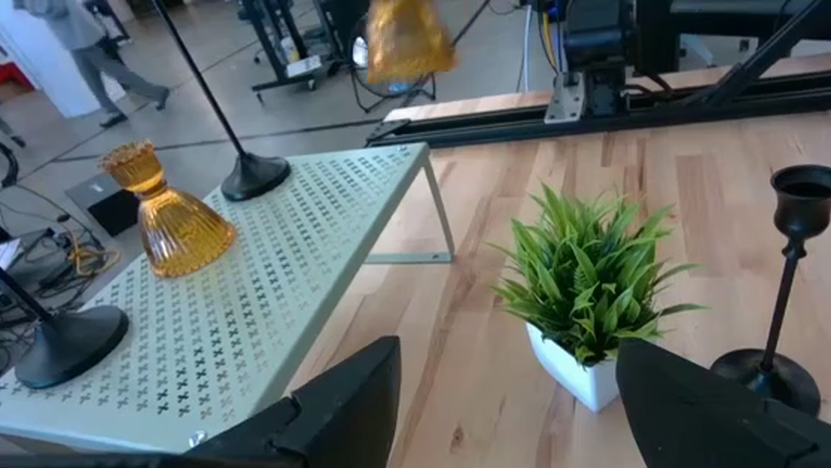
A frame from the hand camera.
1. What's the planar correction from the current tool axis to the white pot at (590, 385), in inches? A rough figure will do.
Right: 3 in; down: 5 in.
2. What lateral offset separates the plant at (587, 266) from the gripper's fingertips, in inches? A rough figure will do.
Right: 2 in.
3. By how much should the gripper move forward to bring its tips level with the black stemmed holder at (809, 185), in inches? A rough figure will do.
6 in.
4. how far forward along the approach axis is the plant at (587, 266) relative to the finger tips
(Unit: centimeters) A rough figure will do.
16 cm.
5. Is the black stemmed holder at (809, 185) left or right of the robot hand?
Right.
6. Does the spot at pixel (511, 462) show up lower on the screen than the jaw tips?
Yes.
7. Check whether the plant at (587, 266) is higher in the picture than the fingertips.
Yes.
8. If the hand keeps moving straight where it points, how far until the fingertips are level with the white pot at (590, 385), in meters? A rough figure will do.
0.18 m.
